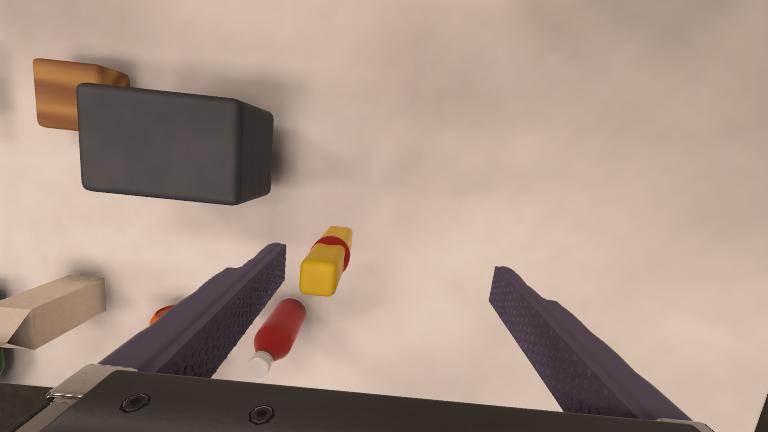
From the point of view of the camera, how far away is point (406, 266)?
1.781 ft

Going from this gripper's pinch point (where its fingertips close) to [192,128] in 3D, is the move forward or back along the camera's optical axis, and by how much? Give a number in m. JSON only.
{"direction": "forward", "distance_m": 0.153}

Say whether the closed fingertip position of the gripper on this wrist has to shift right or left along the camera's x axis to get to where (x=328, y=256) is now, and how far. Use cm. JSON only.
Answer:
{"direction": "left", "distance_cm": 4.6}

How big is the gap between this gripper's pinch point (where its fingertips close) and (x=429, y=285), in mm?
360

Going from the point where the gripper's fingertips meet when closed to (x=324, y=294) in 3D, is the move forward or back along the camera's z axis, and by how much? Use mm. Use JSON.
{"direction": "forward", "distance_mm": 39}

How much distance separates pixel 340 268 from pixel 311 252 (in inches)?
1.04

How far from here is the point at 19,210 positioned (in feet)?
1.727

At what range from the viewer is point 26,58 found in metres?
0.486

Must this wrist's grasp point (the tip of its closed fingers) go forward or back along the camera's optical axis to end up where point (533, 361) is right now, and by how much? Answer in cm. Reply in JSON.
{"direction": "back", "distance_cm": 5.9}

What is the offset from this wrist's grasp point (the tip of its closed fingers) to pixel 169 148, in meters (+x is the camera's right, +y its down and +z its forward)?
(-0.239, -0.110, 0.157)

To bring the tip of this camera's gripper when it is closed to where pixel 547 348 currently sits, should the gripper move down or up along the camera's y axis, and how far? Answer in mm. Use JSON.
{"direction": "down", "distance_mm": 19}

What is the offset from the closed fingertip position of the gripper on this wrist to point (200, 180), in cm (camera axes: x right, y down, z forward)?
(-20.8, -7.5, 16.3)

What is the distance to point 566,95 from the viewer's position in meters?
0.495

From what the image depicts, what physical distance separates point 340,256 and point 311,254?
0.024 metres

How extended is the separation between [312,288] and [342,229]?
0.373 feet

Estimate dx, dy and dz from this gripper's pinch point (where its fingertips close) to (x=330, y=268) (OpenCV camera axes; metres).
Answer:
(-0.042, 0.003, 0.036)

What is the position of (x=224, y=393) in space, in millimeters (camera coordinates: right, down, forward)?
(-33, 36, 67)

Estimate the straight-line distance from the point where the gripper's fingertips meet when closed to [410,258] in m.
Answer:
0.339

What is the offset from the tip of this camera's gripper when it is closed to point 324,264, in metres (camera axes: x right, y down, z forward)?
(-0.047, 0.000, 0.036)

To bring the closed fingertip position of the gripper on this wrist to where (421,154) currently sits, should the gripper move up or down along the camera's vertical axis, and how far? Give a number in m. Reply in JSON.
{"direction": "up", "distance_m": 0.131}
